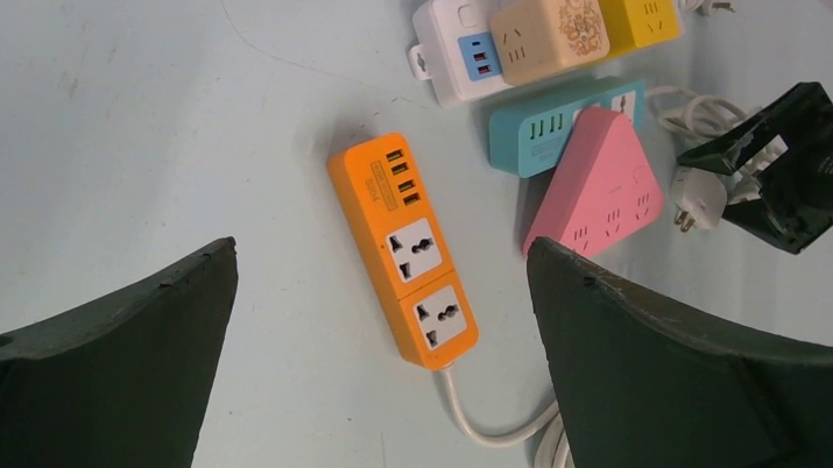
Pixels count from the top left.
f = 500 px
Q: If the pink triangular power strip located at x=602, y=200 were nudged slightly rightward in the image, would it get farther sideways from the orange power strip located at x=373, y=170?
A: yes
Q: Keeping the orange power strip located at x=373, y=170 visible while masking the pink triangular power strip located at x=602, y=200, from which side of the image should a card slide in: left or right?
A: right
